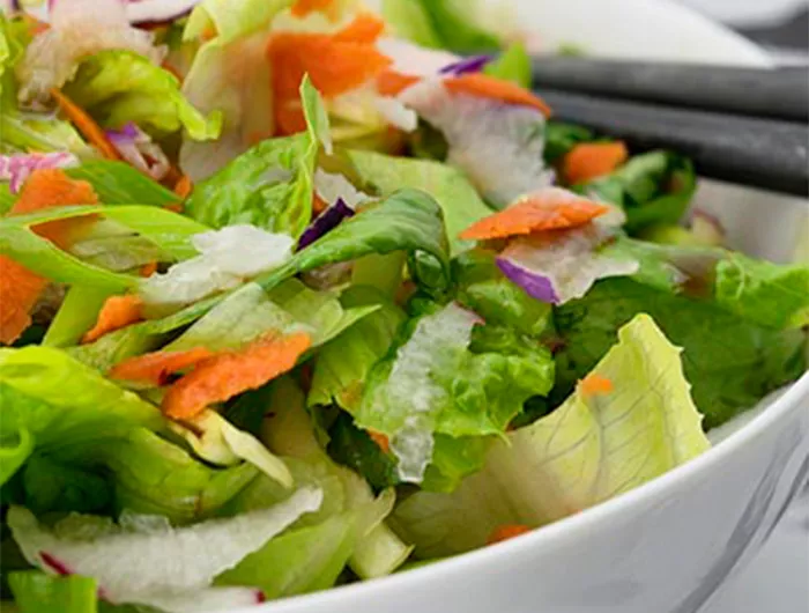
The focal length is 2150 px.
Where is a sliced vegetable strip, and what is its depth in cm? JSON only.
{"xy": [234, 374], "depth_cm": 41.7}
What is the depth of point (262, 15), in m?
0.504
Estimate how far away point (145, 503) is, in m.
0.418
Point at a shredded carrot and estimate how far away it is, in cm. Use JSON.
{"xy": [536, 215], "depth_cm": 48.2}
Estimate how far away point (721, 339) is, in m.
0.495
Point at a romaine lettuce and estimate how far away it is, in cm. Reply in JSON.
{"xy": [572, 451], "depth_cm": 43.3}
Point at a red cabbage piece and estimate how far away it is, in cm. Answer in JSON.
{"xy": [326, 222], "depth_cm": 46.0}
